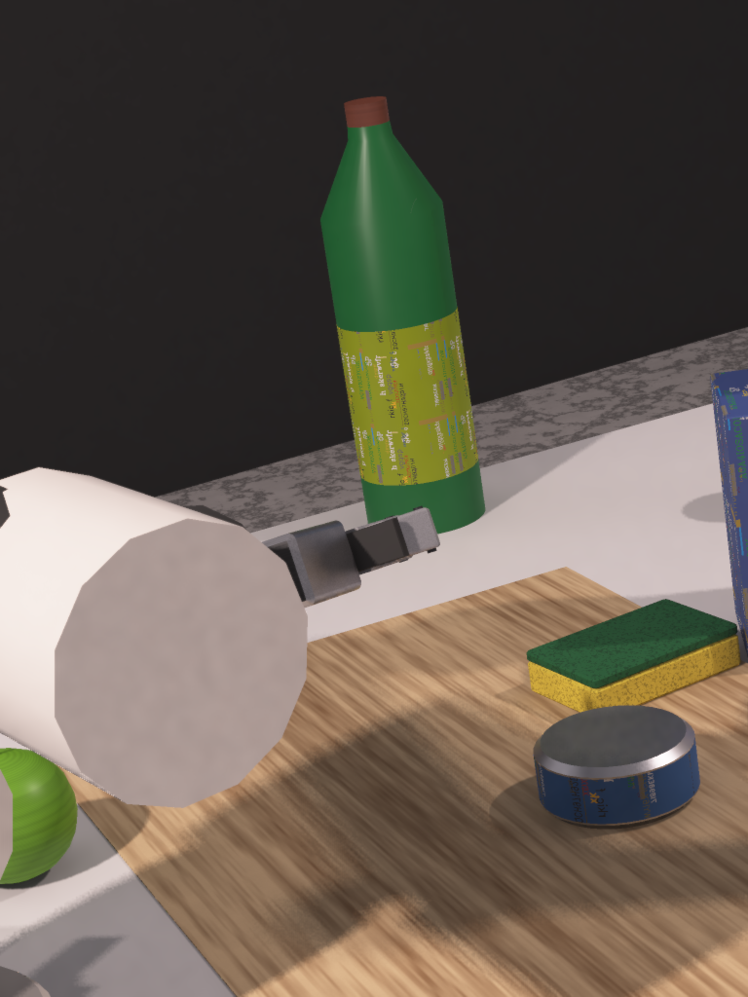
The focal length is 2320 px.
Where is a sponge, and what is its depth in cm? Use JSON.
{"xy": [634, 657], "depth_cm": 133.7}
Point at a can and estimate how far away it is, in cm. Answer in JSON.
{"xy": [617, 766], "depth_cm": 118.2}
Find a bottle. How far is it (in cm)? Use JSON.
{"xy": [399, 329], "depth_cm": 163.7}
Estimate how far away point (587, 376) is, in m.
4.52
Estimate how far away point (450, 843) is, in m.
1.21
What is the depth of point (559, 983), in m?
1.05
